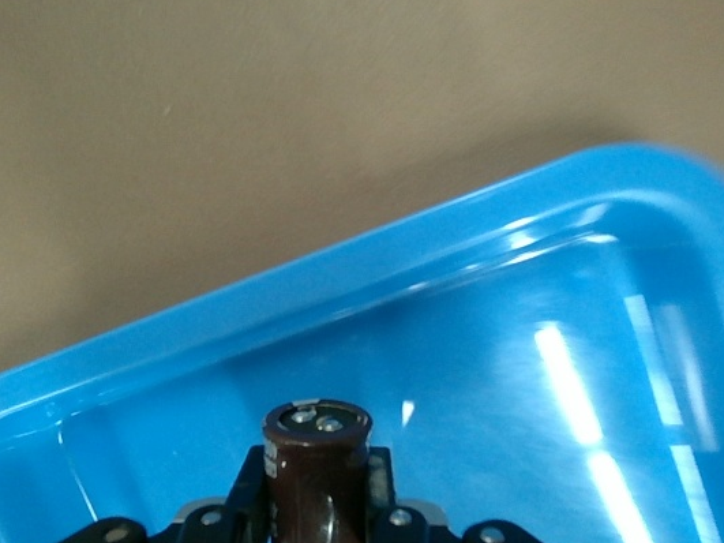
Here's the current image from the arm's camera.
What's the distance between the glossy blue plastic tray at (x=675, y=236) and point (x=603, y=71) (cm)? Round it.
Roughly 6 centimeters.
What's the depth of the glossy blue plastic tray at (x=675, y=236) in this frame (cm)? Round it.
Looks like 14 centimeters.
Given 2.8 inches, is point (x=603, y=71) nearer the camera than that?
No.
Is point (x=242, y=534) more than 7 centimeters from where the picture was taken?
Yes.
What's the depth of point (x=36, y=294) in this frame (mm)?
Approximately 196 millimeters.
